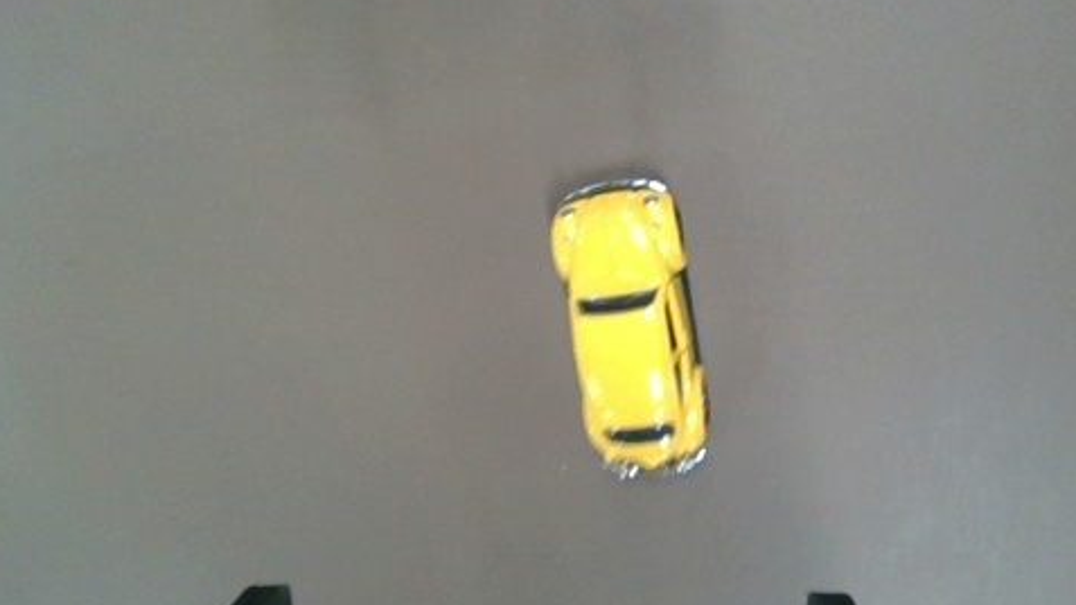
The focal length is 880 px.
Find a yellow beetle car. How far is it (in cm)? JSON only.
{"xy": [616, 226], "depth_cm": 31.1}
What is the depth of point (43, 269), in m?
0.379
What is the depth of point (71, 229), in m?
0.373
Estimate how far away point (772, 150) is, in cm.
32.0
